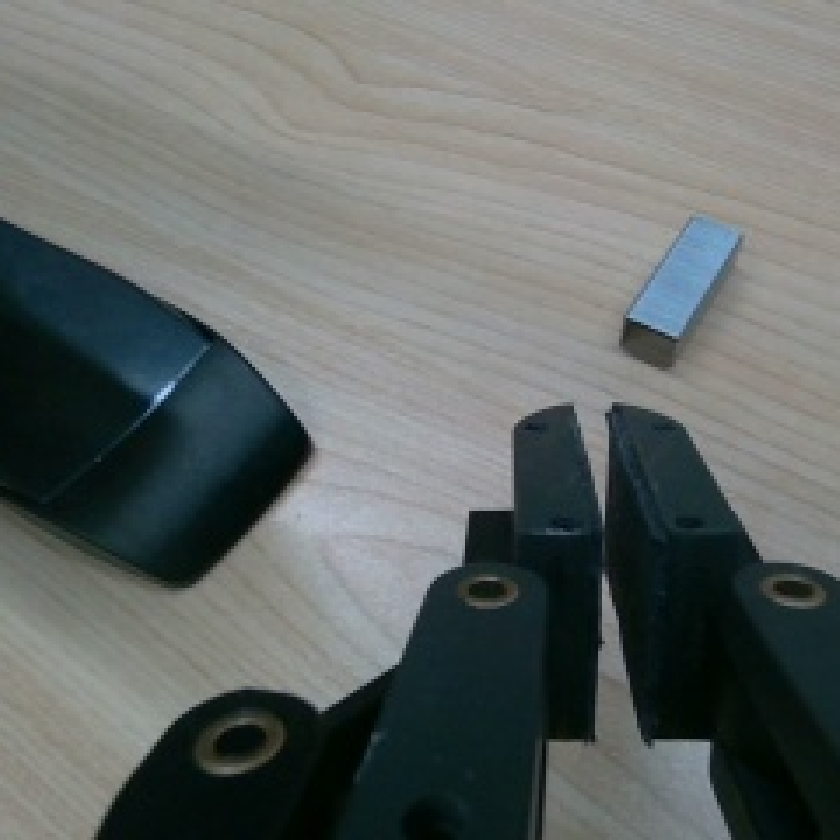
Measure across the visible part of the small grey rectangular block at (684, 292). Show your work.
Real size: about 1.3 cm
Opposite edges: (655, 274), (706, 305)
Size in pixels = sqrt((706 - 655)^2 + (305 - 274)^2) = 60 px
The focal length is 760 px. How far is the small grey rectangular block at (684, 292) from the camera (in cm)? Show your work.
Depth = focal length * real size / size in pixels = 760 * 1.3 / 60 = 16.5 cm
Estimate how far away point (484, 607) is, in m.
0.066
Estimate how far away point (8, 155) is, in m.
0.206
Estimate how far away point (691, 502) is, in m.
0.077
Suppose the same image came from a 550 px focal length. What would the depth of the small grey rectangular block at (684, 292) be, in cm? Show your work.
Depth = focal length * real size / size in pixels = 550 * 1.3 / 60 = 11.9 cm
